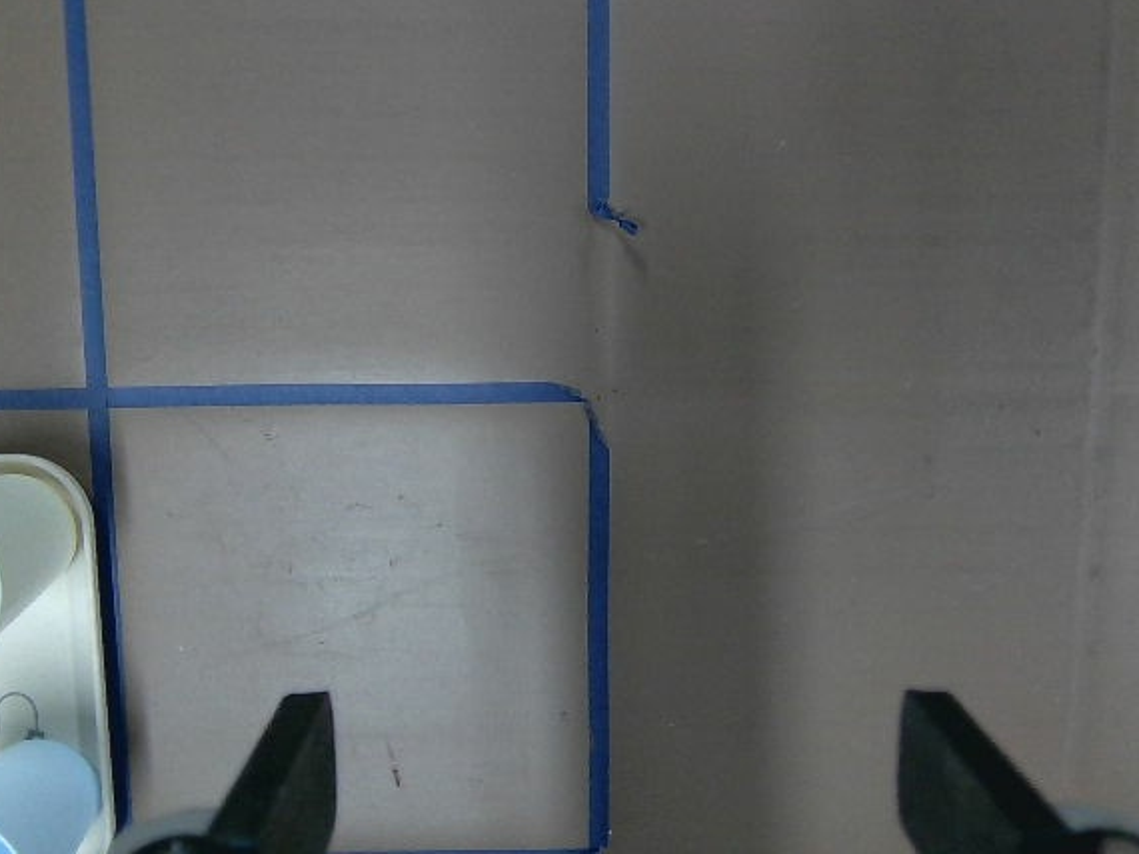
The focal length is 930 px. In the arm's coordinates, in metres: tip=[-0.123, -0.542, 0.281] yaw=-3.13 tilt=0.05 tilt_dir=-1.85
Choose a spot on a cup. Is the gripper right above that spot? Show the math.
Cup: pixel (30, 803)
Spot straight below the gripper: (574, 459)
Offset right in the image ≈ -0.247 m
Offset up in the image ≈ -0.143 m
Image right, in the arm's axes = (cos(yaw), sin(yaw)) = (cos(-3.13), sin(-3.13)) = (-1.000, -0.012)
Image up, in the arm's axes = (-sin(yaw), cos(yaw)) = (0.012, -1.000)
Move = offset right × image right + offset up × image up = -0.247 × (-1.000, -0.012) + (-0.143) × (0.012, -1.000) = (0.245, 0.146) m
Target = tip + move = (-0.123, -0.542) + (0.245, 0.146) = (0.122, -0.396) m
Distance to move = √(0.245² + 0.146²) = 0.285 m
Lined up (within 0.02 m)? 0.285 ≥ 0.02, so no
